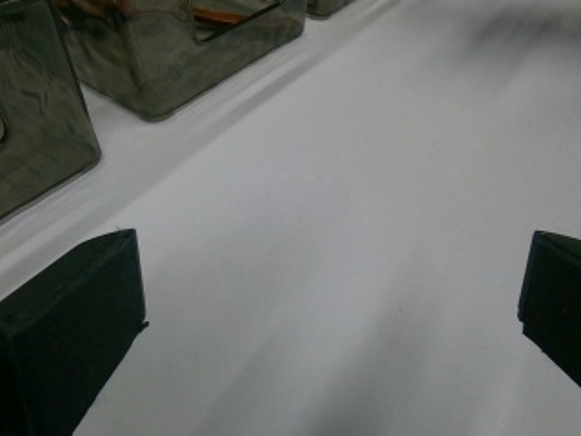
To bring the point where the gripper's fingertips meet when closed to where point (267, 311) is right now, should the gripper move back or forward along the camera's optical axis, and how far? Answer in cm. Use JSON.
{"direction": "forward", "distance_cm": 3.9}

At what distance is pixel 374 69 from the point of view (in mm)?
272

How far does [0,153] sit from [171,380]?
0.107m

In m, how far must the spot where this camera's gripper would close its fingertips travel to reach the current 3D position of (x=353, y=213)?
0.076

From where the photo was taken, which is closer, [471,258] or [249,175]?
[471,258]

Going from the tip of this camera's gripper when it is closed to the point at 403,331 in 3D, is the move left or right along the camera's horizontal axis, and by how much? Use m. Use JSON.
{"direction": "right", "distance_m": 0.032}

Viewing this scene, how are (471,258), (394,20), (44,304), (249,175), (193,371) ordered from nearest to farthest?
(44,304) < (193,371) < (471,258) < (249,175) < (394,20)

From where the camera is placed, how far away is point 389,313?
0.155 meters

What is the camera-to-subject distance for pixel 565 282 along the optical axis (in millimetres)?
73

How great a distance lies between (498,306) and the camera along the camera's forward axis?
16.1 centimetres

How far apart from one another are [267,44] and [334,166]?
0.110m

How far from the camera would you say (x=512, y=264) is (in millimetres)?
175

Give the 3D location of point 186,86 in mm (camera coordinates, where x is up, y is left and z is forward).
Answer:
(72, 57, 217)

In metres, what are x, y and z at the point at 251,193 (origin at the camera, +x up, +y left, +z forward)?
(0.012, 0.019, 0.190)

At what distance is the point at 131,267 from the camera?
0.267 feet

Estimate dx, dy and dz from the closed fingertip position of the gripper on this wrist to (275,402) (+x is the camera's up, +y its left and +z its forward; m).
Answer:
(-0.054, 0.016, 0.018)

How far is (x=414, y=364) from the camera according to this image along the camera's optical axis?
142 millimetres

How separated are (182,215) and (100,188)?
0.042 meters

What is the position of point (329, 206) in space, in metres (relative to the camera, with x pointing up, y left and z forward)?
(0.006, -0.019, 0.188)

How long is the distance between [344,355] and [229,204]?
85mm

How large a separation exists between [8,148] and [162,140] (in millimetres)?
72

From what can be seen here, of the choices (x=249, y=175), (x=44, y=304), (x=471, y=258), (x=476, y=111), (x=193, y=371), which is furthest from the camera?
(x=476, y=111)

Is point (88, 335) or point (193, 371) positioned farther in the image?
point (193, 371)

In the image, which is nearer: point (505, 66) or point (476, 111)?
point (476, 111)

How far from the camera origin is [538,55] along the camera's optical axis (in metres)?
0.305

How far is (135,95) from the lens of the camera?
20.4 cm

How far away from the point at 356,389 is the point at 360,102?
0.172 meters
